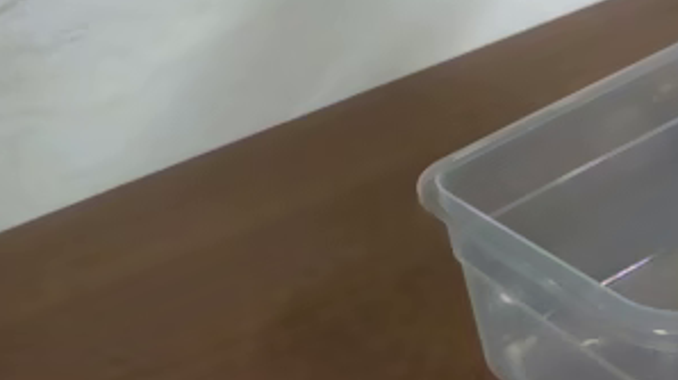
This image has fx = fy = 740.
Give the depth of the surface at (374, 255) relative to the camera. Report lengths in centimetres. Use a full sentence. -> Looking through the camera, the surface at (374, 255) is about 43.6cm away.
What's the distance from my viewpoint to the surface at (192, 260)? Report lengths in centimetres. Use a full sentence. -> The camera is separated from the surface at (192, 260) by 48.1cm.
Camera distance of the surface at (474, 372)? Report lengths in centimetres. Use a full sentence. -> The surface at (474, 372) lies at roughly 33.8cm from the camera.
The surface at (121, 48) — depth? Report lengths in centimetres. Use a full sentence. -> From the lens, the surface at (121, 48) is about 56.9cm away.
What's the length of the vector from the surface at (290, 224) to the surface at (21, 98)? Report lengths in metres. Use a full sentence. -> The vector from the surface at (290, 224) to the surface at (21, 98) has a length of 0.246m.
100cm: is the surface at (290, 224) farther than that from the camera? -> Nope
